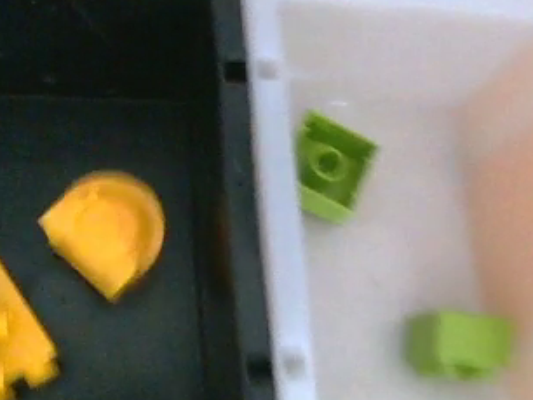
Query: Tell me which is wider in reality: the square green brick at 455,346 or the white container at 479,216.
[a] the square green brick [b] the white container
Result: [b] the white container
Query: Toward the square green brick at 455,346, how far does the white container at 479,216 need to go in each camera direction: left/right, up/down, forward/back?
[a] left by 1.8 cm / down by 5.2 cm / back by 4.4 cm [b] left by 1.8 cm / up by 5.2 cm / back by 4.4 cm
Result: [a] left by 1.8 cm / down by 5.2 cm / back by 4.4 cm
